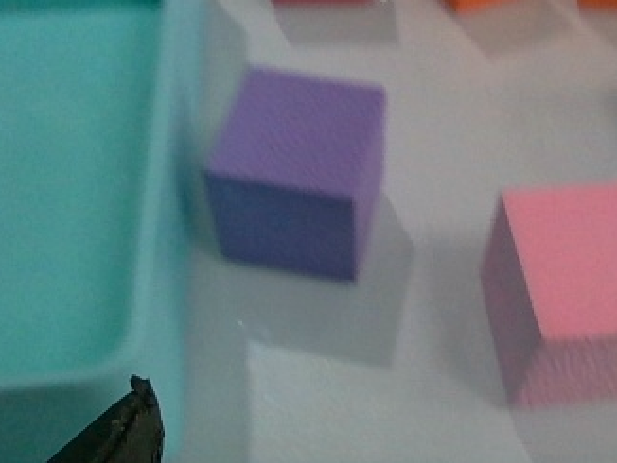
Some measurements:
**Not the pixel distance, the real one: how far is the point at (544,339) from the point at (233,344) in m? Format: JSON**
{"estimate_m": 0.129}

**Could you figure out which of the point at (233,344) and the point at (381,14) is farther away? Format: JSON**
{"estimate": "point at (381,14)"}

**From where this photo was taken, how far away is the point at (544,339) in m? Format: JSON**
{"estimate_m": 0.234}

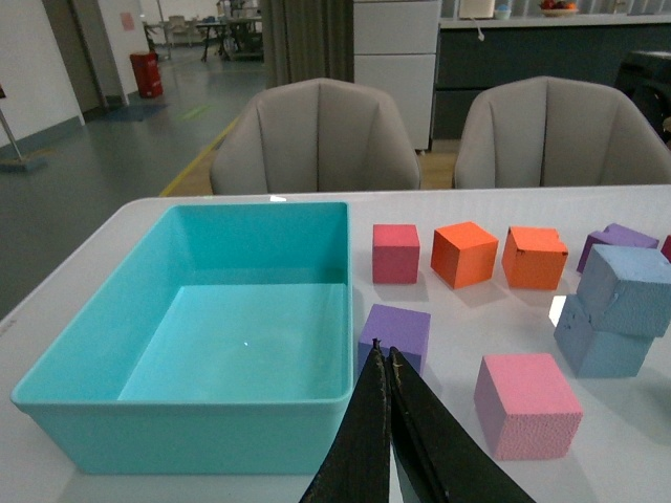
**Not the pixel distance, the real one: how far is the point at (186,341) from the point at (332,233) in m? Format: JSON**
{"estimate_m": 0.227}

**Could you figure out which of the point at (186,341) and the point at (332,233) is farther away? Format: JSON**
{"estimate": "point at (332,233)"}

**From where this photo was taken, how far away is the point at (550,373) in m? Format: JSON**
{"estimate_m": 0.340}

